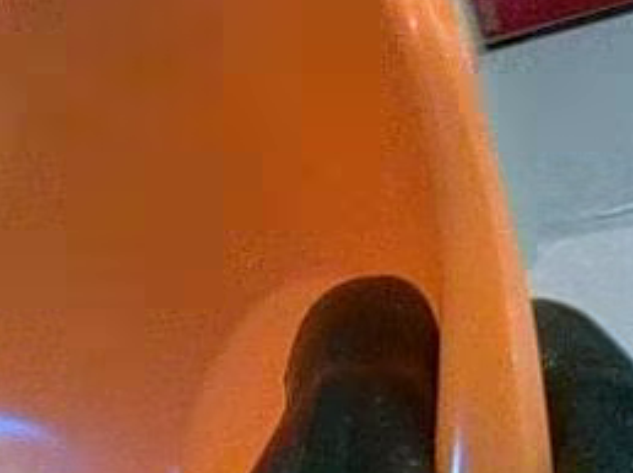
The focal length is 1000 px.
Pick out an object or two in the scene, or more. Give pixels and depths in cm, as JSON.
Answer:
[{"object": "bowl", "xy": [163, 420], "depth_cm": 19.8}]

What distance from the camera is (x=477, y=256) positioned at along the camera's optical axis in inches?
2.82

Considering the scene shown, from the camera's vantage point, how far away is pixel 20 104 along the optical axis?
186 millimetres

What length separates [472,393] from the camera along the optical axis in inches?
2.61

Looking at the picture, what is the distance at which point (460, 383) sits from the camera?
6.7 cm

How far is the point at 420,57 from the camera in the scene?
79 mm

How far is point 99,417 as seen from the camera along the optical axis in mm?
205

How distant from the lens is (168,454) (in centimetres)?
19.8

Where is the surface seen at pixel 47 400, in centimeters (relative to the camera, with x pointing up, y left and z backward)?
(-3.4, 5.5, -20.8)

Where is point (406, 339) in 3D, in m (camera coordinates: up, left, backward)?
(-0.008, -0.007, -0.077)

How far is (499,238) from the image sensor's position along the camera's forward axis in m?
0.07
